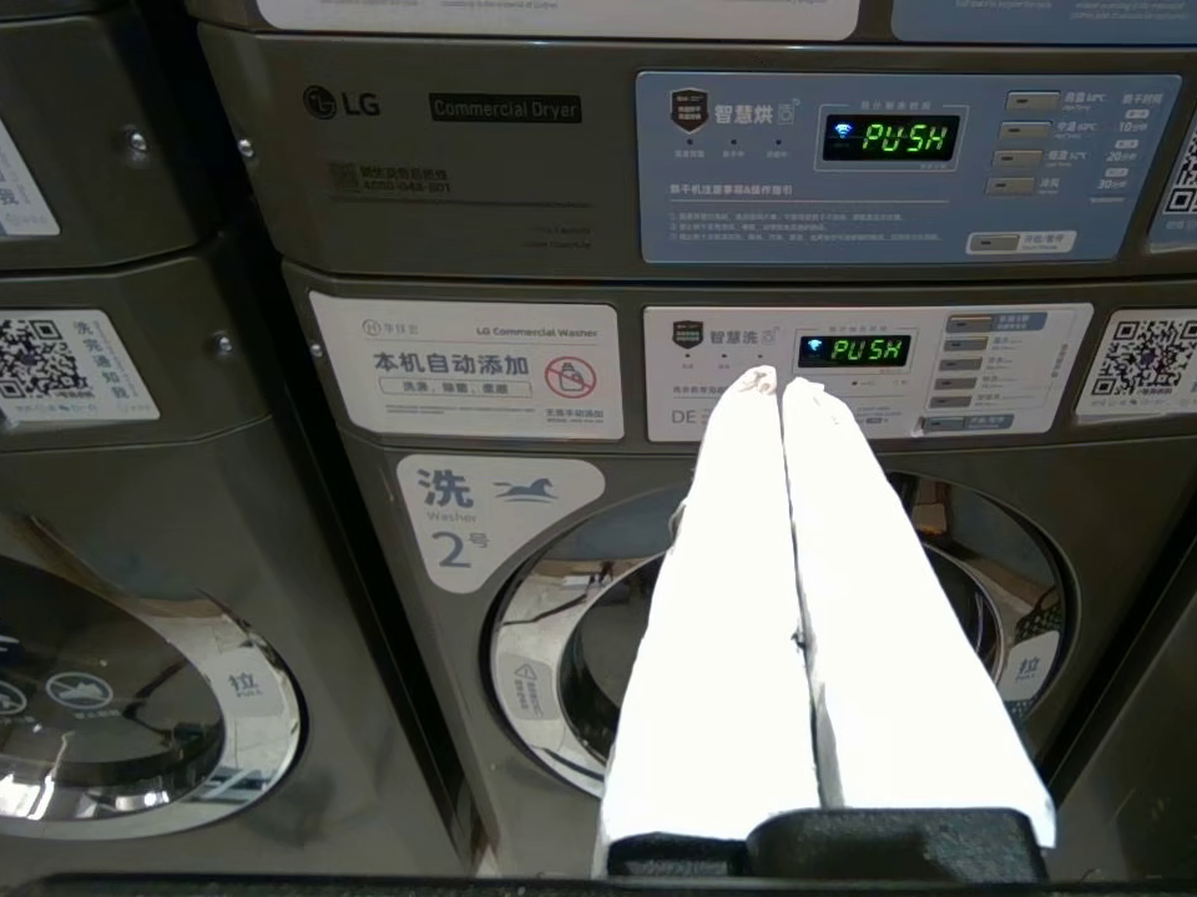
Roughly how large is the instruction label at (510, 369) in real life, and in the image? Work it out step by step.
Real size ≈ 18.4 cm
Edges: (331, 361), (620, 375)
Size in pixels = √((620 - 331)² + (375 - 361)²) = 289 px
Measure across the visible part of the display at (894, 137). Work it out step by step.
Real size ≈ 7.0 cm
Edges: (824, 137), (956, 137)
Size in pixels = 956 - 824 = 132 px
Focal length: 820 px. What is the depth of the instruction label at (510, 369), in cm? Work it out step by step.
Distance from the camera = focal length × real size / size in pixels = 820 × 18.4 / 289 = 52.2 cm
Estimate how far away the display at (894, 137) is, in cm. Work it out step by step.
Distance from the camera = focal length × real size / size in pixels = 820 × 7.0 / 132 = 43.5 cm
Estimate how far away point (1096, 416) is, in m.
0.567
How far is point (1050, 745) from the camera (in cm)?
90.6
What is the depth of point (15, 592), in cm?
66.5
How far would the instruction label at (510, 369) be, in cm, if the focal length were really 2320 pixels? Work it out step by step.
Distance from the camera = focal length × real size / size in pixels = 2320 × 18.4 / 289 = 147.7 cm
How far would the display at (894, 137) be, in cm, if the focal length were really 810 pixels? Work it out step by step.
Distance from the camera = focal length × real size / size in pixels = 810 × 7.0 / 132 = 43.0 cm
